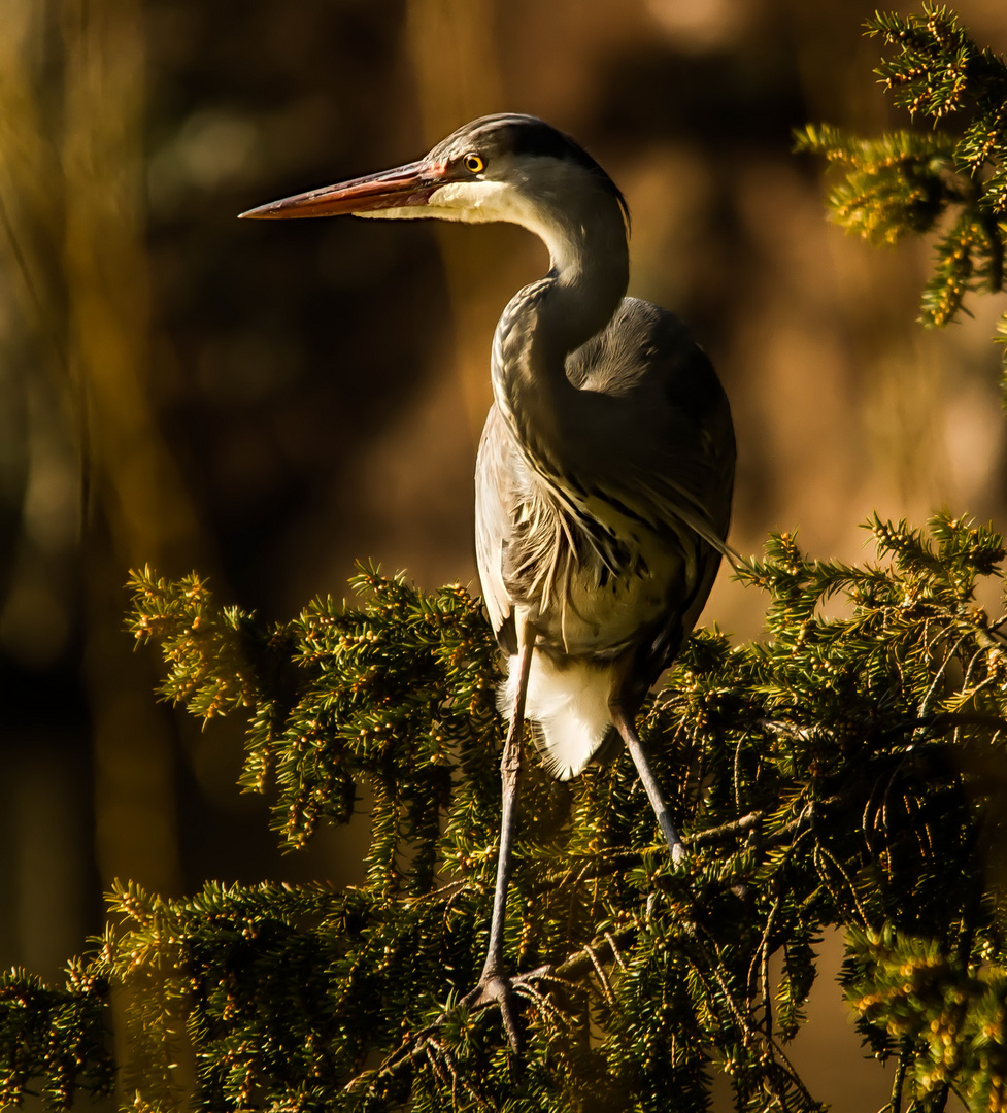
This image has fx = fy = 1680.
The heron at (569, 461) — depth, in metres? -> 1.14 m.
